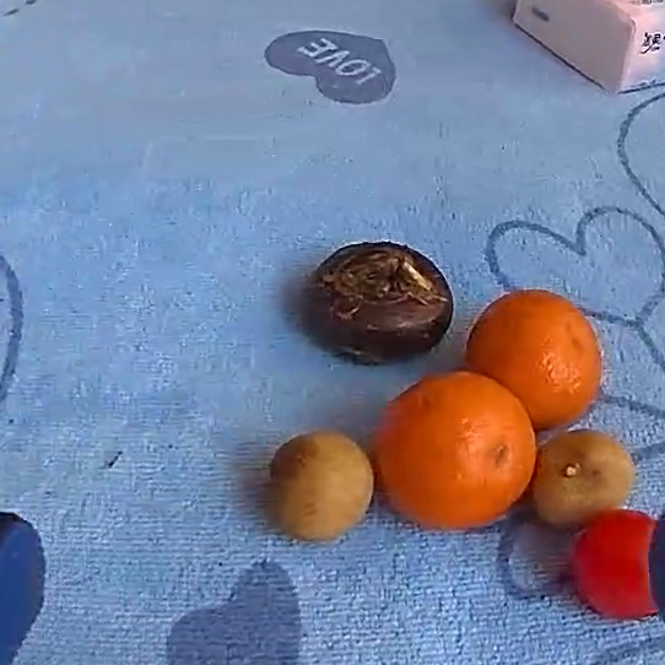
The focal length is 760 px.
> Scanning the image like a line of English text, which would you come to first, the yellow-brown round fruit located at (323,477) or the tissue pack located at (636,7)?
The yellow-brown round fruit.
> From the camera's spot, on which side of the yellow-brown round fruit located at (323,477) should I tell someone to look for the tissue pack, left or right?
Right.
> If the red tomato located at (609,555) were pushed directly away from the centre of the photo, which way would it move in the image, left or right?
Right.
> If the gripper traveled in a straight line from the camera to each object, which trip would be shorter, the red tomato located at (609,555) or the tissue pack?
The red tomato.
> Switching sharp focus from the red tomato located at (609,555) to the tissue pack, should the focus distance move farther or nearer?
Farther.
